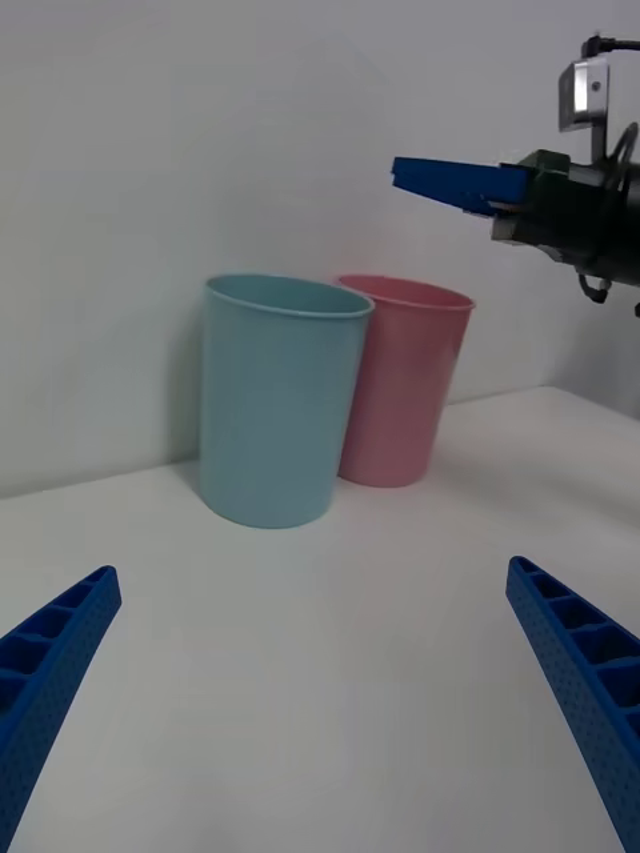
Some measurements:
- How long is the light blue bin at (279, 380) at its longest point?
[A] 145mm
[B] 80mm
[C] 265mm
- [C] 265mm
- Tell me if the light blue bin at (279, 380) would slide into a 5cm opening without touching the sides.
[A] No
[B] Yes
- [A] No
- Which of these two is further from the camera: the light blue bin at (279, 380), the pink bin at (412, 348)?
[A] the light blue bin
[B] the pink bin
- [B] the pink bin
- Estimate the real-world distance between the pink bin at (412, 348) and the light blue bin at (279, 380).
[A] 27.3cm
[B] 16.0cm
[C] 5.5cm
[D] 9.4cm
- [B] 16.0cm
